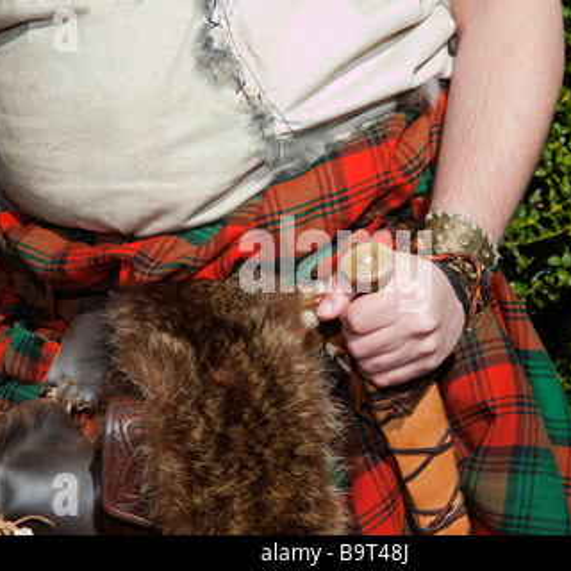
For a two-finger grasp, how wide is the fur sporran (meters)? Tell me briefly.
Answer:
To fit around the fur sporran, the fingers should spread 0.147 meters.
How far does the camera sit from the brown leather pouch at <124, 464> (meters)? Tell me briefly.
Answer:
The brown leather pouch at <124, 464> appears at a camera distance of 0.789 meters.
